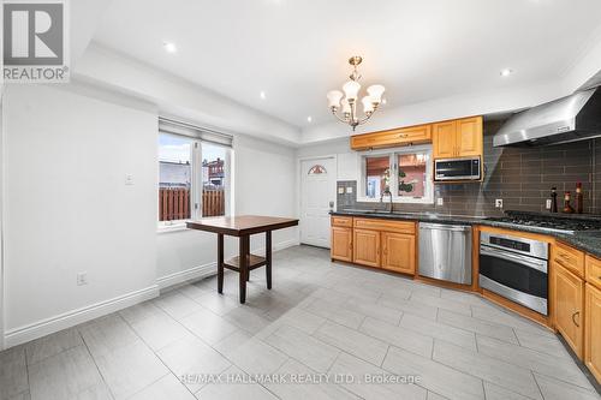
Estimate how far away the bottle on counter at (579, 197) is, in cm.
266.6
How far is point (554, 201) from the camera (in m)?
2.842
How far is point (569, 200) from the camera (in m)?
2.730
